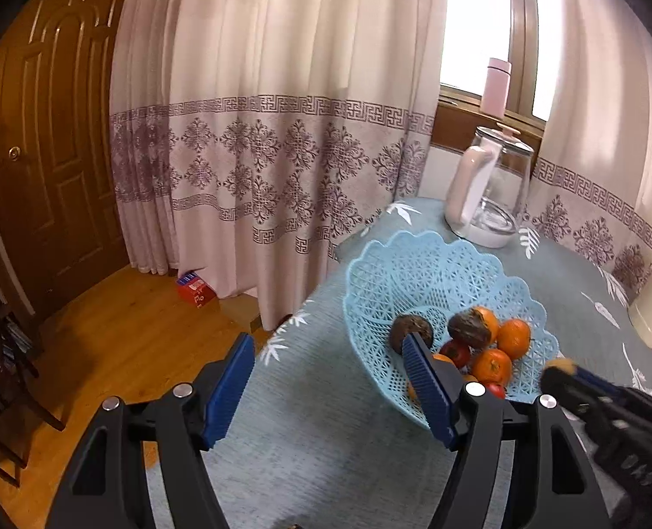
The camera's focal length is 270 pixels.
Input: depth of the light blue lattice basket seen at (417, 271)
[cm]
Output: 27.6 centimeters.
Input: What's the camera depth reading for the pink bottle seen at (497, 89) (cm)?
Output: 43.7 centimeters.
Input: what is distance between the light blue lattice basket seen at (417, 271) and the red box seen at (195, 289)
[cm]
Output: 115.2 centimeters.
Input: How far do you reckon the pink bottle seen at (497, 89) is from pixel (336, 44) (cm)?
Output: 40.4 centimeters.
Input: farther from camera: the red box seen at (195, 289) or pixel (336, 44)?
Output: The red box seen at (195, 289).
Input: Tell me how far into the scene the white handle seen at (466, 184) sits, measured from the camera. [cm]
Output: 33.5 centimeters.
Input: From the camera, how far is pixel (401, 196) (cm)?
Output: 65.4 centimeters.
Input: Distance between pixel (375, 41) and the white handle seen at (466, 184) please
[cm]
Output: 42.1 centimeters.
